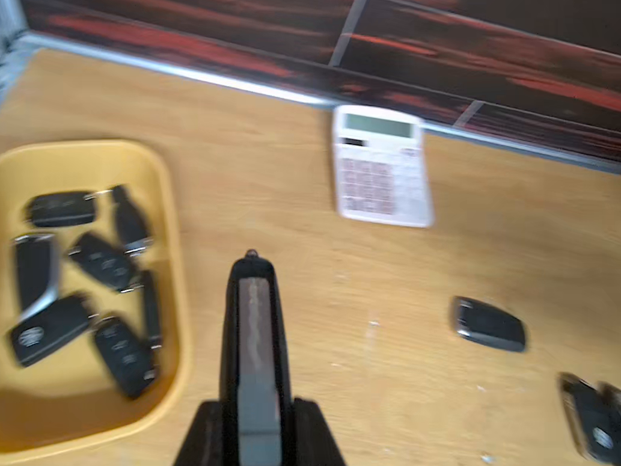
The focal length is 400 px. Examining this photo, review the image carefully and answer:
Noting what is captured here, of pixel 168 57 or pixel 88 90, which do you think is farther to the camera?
pixel 168 57

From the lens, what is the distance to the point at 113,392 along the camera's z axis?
329 millimetres

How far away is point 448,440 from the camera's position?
0.411m

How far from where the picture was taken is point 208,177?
46.2cm

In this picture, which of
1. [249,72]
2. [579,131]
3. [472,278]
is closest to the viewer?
[472,278]

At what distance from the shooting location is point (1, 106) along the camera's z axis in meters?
0.421

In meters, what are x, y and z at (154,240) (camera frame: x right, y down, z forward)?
(-0.162, 0.007, 0.402)

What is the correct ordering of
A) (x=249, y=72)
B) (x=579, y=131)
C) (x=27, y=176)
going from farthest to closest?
(x=579, y=131) → (x=249, y=72) → (x=27, y=176)

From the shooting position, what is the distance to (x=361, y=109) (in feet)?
1.755

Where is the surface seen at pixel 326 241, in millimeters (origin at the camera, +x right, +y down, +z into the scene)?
(16, 7, 470)

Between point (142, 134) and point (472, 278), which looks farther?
point (472, 278)

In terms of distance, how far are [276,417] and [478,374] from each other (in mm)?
424

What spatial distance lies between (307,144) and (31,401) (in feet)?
1.288

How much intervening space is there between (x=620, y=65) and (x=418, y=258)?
1.213 ft

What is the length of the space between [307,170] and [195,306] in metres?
0.216

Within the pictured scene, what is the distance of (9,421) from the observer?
0.965 feet

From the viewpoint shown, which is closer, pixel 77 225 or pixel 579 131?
pixel 77 225

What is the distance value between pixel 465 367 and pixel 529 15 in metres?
0.392

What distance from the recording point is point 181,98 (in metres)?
0.505

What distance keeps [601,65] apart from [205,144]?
524 millimetres

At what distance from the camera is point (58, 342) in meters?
0.321

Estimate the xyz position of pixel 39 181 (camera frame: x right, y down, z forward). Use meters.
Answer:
(-0.270, -0.048, 0.365)

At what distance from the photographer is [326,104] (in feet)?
1.894
